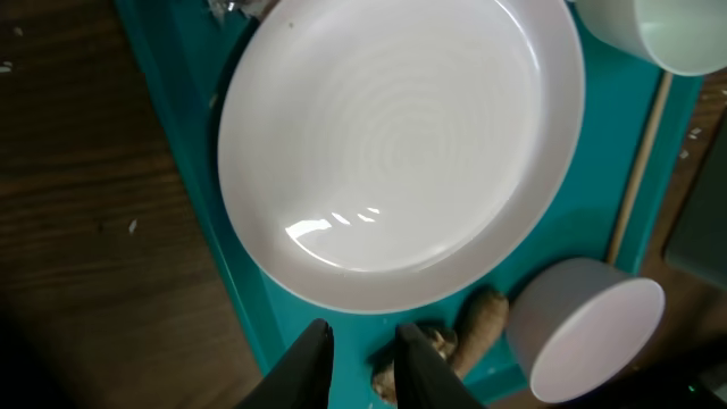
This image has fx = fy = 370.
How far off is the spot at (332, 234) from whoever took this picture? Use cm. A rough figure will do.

20

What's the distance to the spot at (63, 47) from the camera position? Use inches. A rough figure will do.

5

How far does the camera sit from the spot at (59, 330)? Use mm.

181

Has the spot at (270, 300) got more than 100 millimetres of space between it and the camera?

yes

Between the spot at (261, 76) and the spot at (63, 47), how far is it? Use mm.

71

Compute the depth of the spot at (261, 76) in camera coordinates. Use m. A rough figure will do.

0.14

